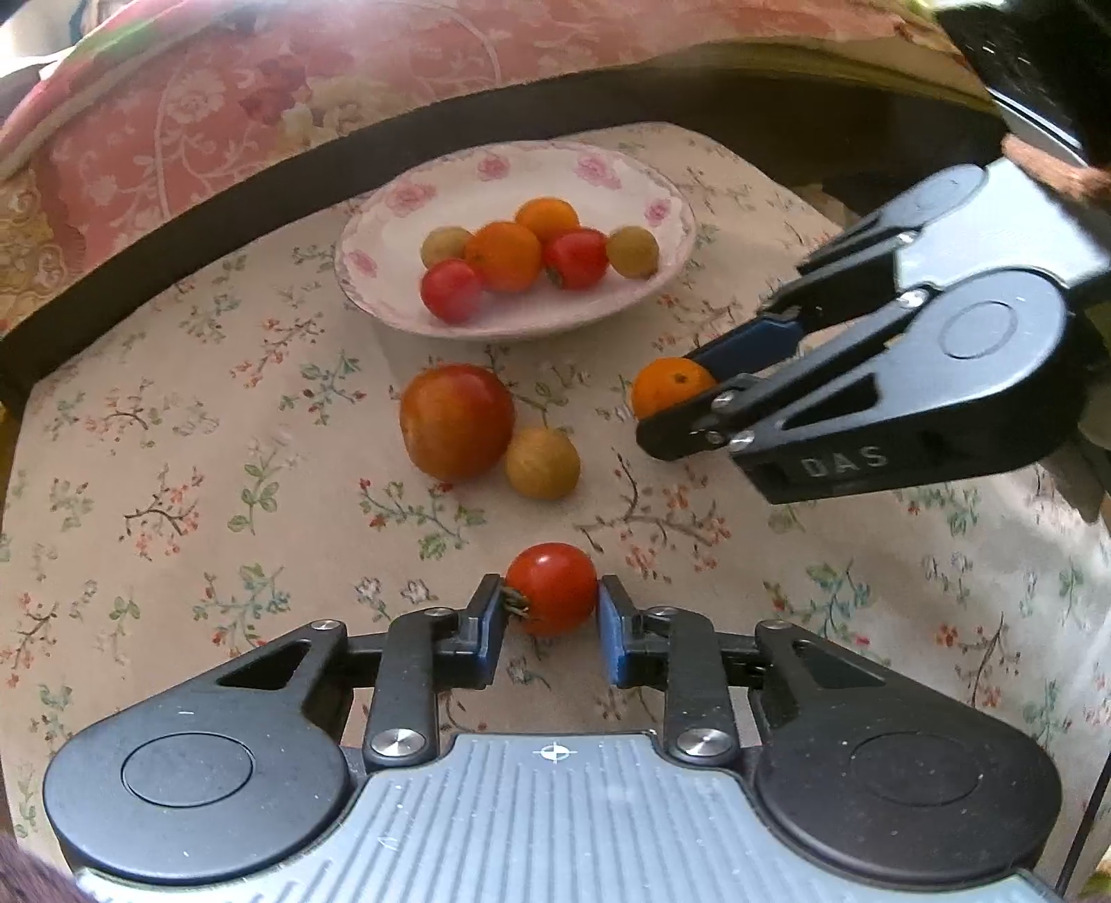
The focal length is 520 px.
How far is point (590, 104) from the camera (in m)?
0.336
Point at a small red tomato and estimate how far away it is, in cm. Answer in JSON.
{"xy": [553, 589], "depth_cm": 14.5}
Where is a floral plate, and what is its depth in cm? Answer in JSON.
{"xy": [389, 209], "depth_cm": 26.7}
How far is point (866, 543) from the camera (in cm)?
17.8
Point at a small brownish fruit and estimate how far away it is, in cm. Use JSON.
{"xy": [542, 462], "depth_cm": 18.1}
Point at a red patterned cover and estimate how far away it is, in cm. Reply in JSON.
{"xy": [278, 91], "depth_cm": 23.5}
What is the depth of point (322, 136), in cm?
27.0
